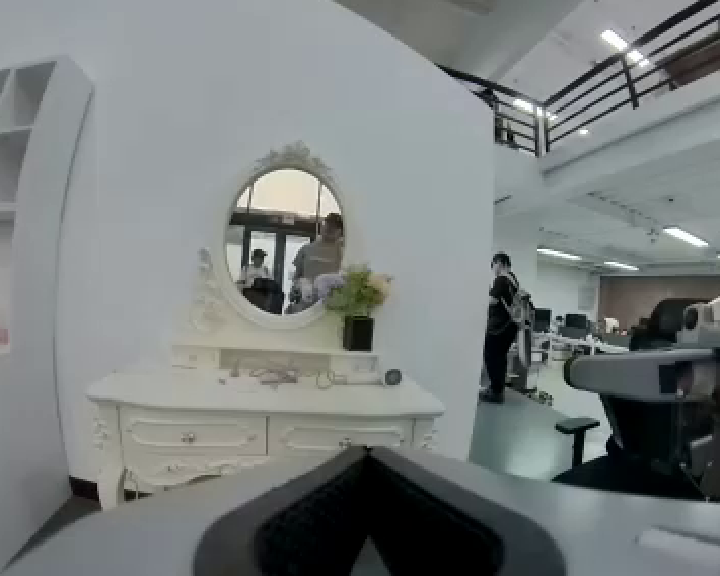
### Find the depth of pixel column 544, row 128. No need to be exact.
127 in

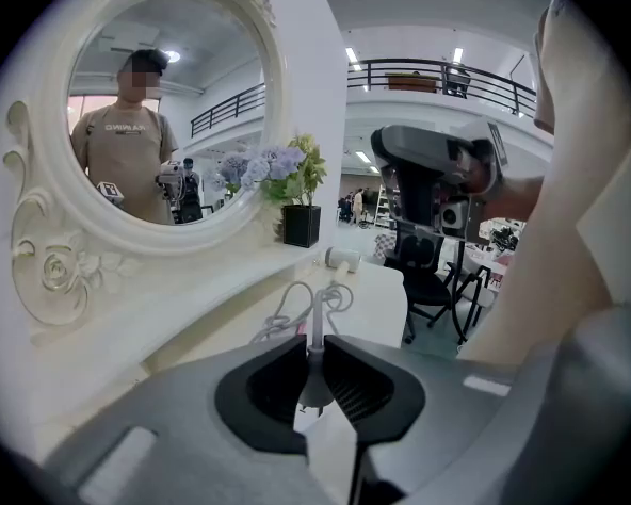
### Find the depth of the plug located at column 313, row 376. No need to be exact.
4 in

